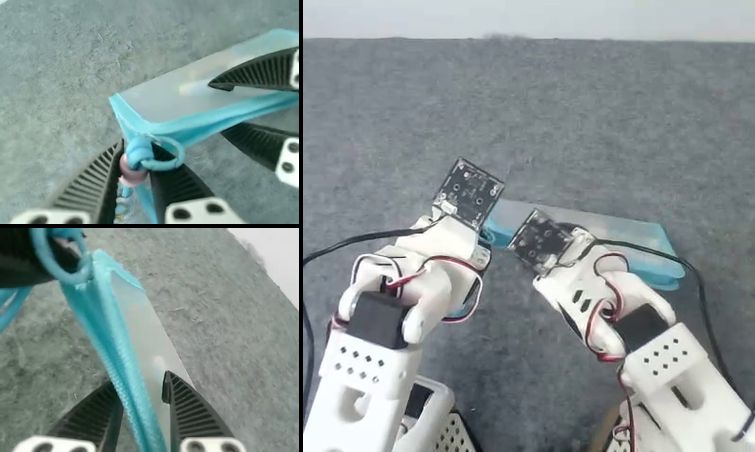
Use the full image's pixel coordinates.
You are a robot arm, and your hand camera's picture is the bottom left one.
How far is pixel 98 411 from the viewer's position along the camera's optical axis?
9.2 centimetres

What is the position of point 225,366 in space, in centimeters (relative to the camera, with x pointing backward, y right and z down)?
(-26.0, 8.7, 3.3)

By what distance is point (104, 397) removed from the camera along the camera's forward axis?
102mm

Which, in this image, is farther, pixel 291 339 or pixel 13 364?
pixel 291 339

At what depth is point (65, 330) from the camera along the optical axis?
0.204m

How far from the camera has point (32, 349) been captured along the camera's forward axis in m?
0.187

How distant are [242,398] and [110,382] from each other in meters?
0.194

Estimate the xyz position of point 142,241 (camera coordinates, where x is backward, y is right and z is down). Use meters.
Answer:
(-0.290, -0.015, -0.135)

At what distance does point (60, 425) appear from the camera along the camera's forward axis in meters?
0.081

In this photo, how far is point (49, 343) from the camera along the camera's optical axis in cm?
19.4

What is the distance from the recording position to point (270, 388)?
274 mm

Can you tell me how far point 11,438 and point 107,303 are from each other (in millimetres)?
136

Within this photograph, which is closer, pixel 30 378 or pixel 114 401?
pixel 114 401

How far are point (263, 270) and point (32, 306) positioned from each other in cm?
36.1

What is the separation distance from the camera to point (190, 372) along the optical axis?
0.780ft

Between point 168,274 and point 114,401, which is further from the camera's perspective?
point 168,274

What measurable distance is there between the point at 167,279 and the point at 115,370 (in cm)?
19.9
